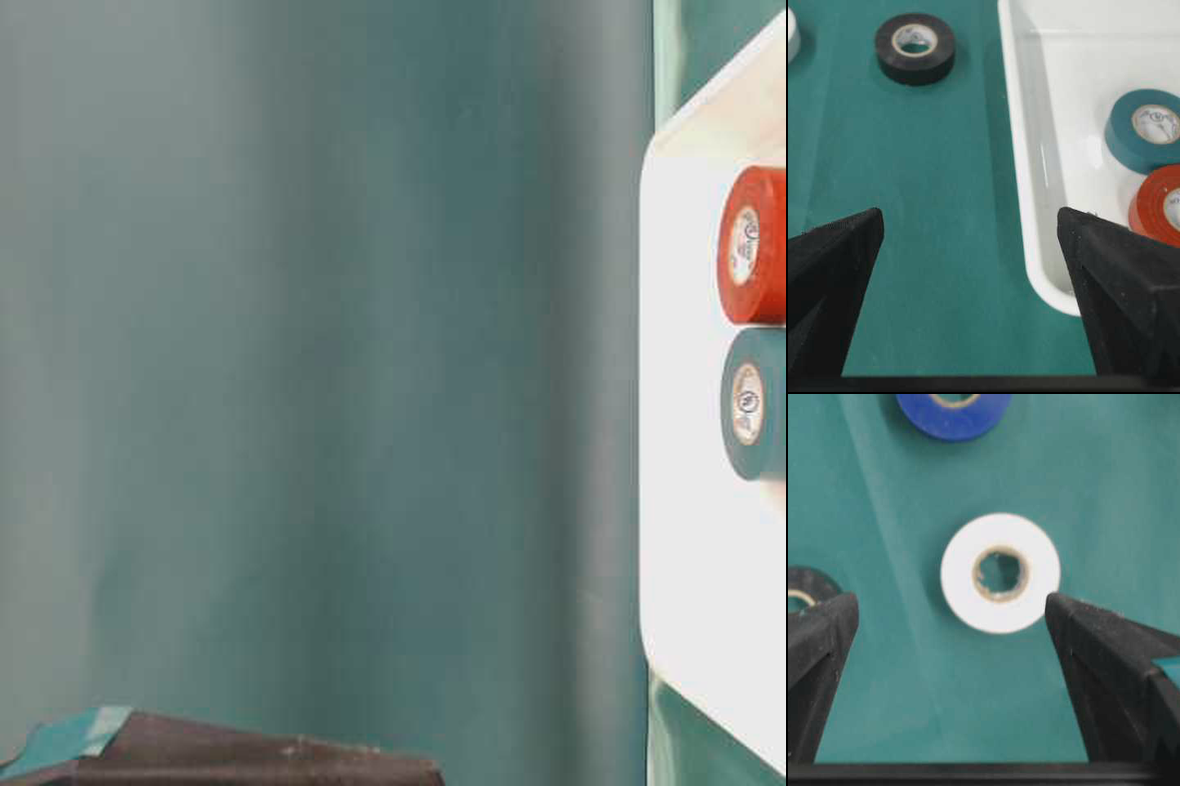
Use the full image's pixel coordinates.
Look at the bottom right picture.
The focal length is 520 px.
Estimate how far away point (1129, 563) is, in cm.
35.6
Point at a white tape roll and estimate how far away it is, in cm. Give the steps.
Position in the image: (963, 569)
Endpoints: (1000, 513), (1000, 633)
Size in the image = 633 - 513 = 120 px
Actual size: about 7.8 cm
Depth = focal length * actual size / size in the image = 520 * 7.8 / 120 = 33.8 cm
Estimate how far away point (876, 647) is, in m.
0.362
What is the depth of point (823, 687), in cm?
13.9
